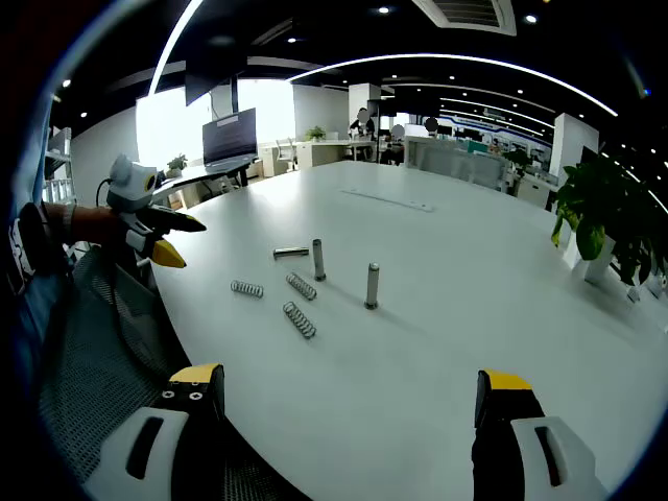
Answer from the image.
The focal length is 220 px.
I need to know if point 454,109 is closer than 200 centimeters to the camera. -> no
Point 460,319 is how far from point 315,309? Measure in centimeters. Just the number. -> 17.7
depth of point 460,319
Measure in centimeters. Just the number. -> 23.6
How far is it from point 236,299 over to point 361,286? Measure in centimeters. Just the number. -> 17.2
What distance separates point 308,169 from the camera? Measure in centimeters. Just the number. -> 105.3
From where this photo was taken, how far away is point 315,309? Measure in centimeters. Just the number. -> 26.0
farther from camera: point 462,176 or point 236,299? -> point 462,176
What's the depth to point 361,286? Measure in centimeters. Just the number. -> 29.4
